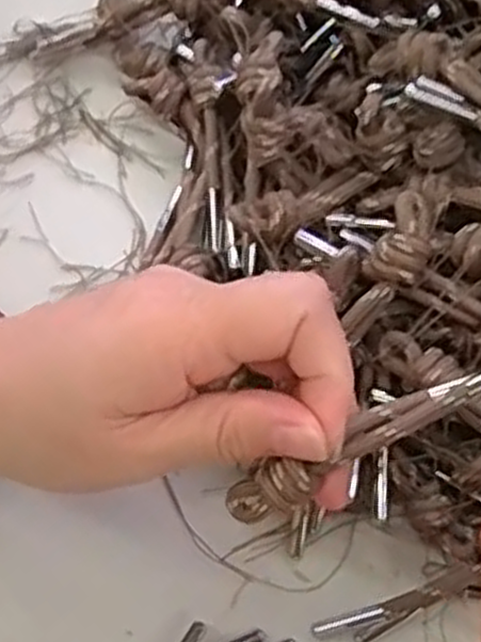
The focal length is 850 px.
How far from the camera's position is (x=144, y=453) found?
0.225 meters

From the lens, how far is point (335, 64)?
33.0cm

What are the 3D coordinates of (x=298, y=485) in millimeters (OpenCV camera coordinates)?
(15, 45, 228)

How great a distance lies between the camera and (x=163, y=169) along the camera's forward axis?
361mm

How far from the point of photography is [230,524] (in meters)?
0.295

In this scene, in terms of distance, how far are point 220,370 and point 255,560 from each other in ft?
0.321

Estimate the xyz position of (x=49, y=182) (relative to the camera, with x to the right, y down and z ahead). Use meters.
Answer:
(-0.077, -0.054, 0.352)

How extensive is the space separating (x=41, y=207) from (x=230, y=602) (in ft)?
0.566

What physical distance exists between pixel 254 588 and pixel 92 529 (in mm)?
60

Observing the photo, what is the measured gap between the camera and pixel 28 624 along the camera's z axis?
0.276m

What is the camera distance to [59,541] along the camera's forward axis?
0.948 ft

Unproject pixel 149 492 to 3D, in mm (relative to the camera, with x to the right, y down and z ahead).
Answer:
(-32, 61, 298)

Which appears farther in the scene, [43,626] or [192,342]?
[43,626]

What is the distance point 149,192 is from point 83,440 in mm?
158

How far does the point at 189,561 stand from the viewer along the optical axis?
0.289 meters

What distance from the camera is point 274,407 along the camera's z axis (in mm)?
222

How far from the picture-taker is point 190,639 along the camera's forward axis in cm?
26.7

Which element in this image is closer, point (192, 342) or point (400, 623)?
point (192, 342)

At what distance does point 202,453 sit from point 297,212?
0.104m
